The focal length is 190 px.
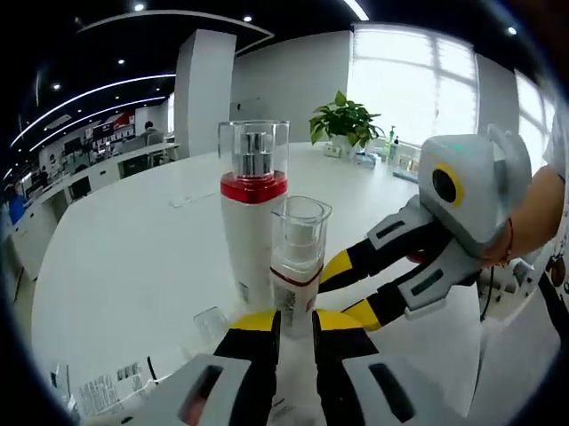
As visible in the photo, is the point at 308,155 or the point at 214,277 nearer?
the point at 214,277

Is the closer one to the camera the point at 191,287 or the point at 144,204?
the point at 191,287

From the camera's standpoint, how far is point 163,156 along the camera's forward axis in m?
2.10

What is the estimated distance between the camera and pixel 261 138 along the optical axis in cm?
10.1

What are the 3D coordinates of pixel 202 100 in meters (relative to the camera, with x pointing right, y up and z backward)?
(-1.181, 1.612, -1.840)

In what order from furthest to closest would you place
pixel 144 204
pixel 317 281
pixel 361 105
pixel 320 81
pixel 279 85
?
pixel 279 85 > pixel 320 81 > pixel 361 105 > pixel 144 204 > pixel 317 281

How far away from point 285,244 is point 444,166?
4.06 inches

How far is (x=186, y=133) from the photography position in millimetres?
1951

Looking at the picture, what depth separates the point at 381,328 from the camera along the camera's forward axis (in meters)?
0.15

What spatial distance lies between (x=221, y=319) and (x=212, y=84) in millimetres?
2747

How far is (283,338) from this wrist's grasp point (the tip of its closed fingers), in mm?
57

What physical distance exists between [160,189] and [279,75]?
2.70 meters

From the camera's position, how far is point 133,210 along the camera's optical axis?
1.085 ft

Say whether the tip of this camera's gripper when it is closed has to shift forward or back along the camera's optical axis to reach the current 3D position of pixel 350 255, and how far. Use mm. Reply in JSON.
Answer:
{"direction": "forward", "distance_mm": 25}

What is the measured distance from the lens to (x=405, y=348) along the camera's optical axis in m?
0.13

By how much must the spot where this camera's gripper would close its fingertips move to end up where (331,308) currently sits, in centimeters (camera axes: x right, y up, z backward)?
(4.2, -3.7, -5.5)

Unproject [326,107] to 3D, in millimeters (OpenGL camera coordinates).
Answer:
(195, 678, -927)

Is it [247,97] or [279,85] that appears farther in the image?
[247,97]

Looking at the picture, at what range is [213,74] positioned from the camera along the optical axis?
173.8 cm

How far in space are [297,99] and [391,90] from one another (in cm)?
126.8

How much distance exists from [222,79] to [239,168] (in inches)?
109.95

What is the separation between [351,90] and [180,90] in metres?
2.25

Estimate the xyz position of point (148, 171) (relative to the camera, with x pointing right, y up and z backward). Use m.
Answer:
(-0.669, 0.244, -0.651)

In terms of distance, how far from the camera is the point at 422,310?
0.09 meters

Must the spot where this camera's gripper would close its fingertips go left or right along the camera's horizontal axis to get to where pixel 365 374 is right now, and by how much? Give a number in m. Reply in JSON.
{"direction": "right", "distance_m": 0.028}

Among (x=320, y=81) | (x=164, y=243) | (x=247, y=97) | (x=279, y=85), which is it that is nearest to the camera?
(x=164, y=243)

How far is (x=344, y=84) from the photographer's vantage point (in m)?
1.77
